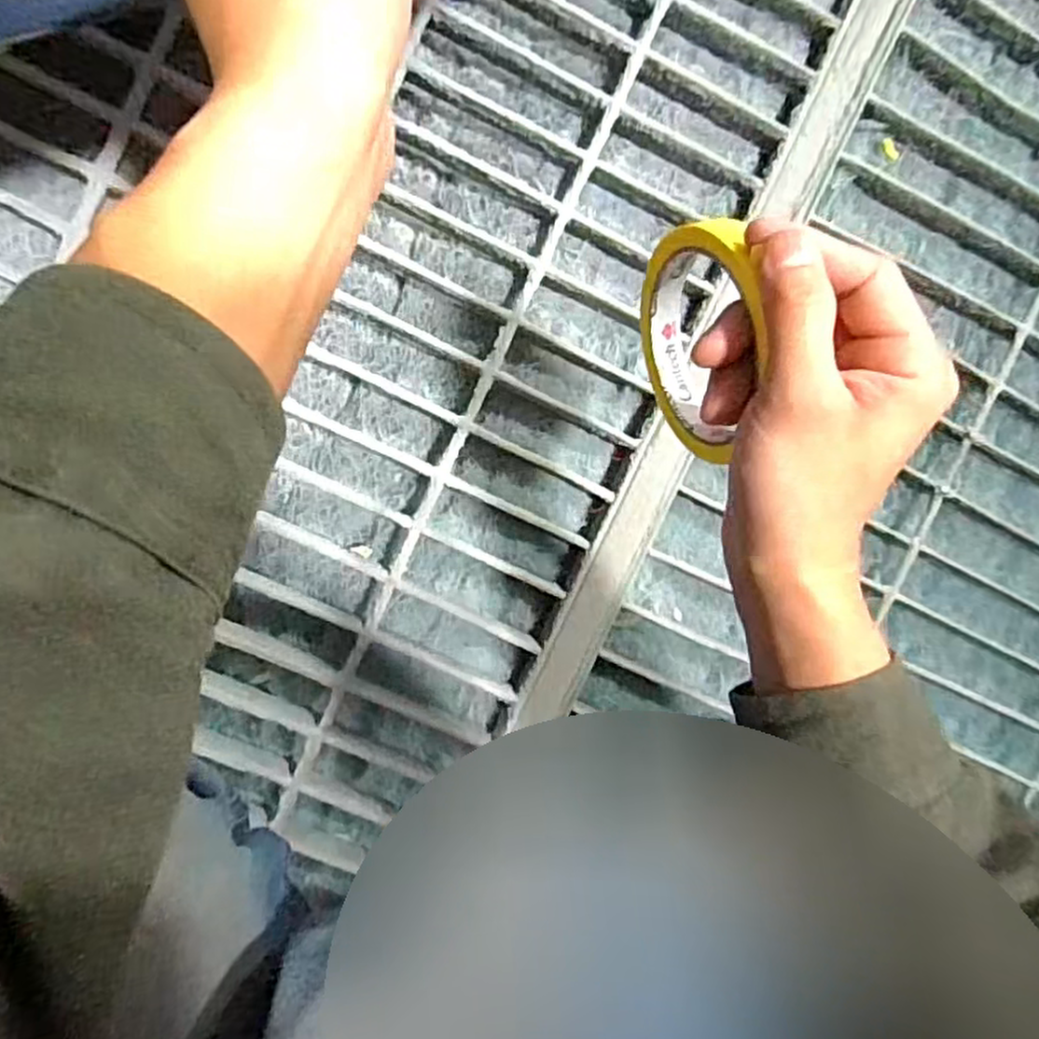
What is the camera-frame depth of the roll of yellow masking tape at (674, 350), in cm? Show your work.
Edges: (693, 221), (722, 466)
Physical size across the view ≈ 9.8 cm
Apparent size = √((722 - 693)² + (466 - 221)²) = 247 px
Focal length ≈ 740 px
Depth = focal length × physical size / apparent size = 740 × 9.8 / 247 = 29.4 cm
